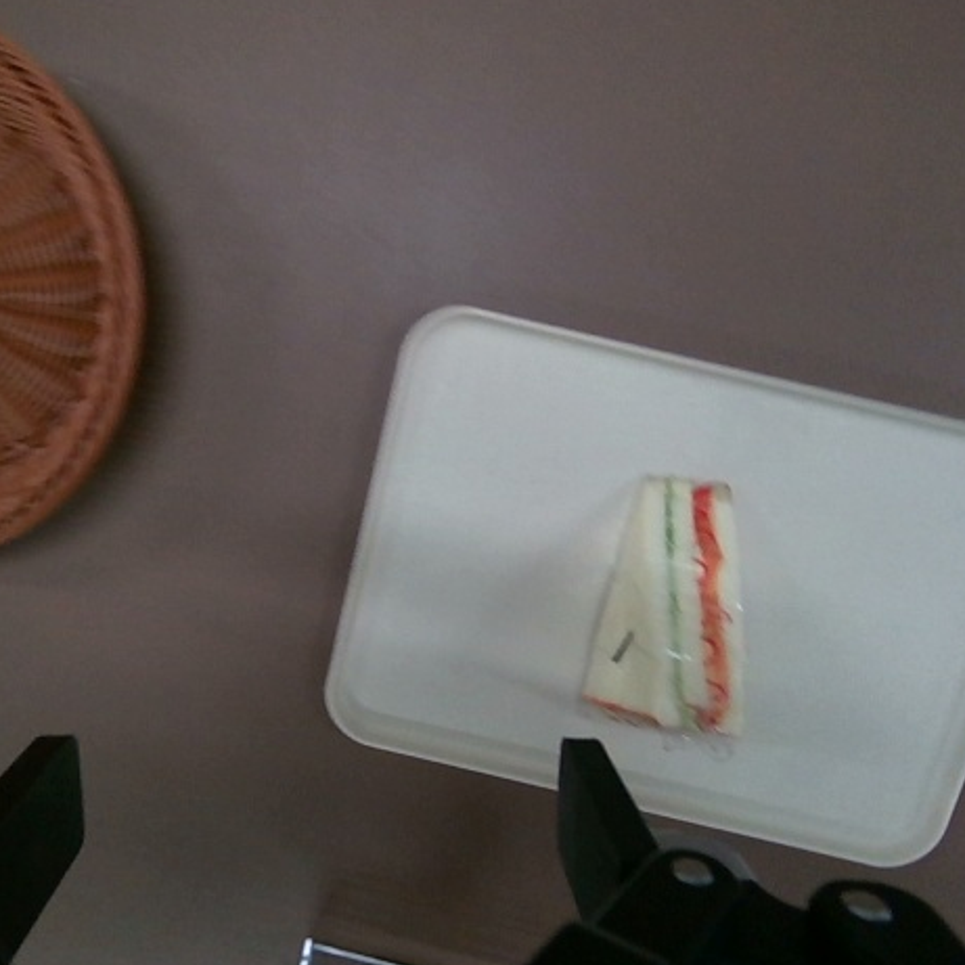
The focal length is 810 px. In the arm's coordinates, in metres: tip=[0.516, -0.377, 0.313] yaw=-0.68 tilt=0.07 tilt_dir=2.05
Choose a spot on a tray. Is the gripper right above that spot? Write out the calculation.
Tray: at (894, 524)
Going straight down, the gripper lands at: (399, 504)
Error right in the picture ≈ 0.282 m
Error up in the picture ≈ -0.013 m
Picture right, in the arm's axes = (cos(yaw), sin(yaw)) = (cos(-0.68), sin(-0.68)) = (0.778, -0.629)
Picture up, in the arm's axes = (-sin(yaw), cos(yaw)) = (0.629, 0.778)
Move = error right × picture right + error up × picture up = 0.282 × (0.778, -0.629) + (-0.013) × (0.629, 0.778) = (0.211, -0.187) m
Goal = tip + move = (0.516, -0.377) + (0.211, -0.187) = (0.727, -0.564) m
Length of the move = √(0.211² + (-0.187)²) = 0.282 m
Lined up (within 0.02 m)? 0.282 ≥ 0.02, so no
